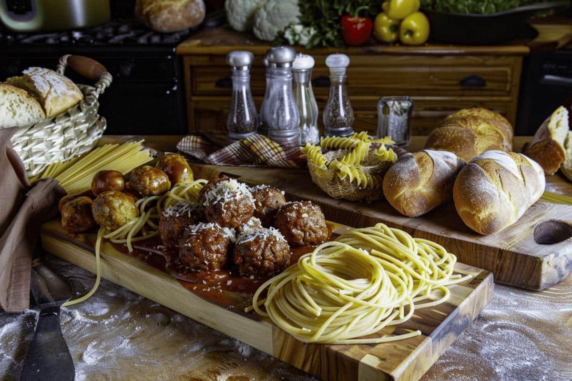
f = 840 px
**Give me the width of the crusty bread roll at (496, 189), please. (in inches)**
approximately 3.7 in

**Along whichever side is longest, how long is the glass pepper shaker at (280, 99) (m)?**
approximately 0.153 m

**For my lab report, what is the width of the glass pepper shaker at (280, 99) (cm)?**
approximately 4.8 cm

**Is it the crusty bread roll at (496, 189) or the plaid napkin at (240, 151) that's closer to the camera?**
the crusty bread roll

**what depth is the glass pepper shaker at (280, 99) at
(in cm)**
approximately 130.0 cm

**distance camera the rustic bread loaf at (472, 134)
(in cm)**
approximately 124.5 cm

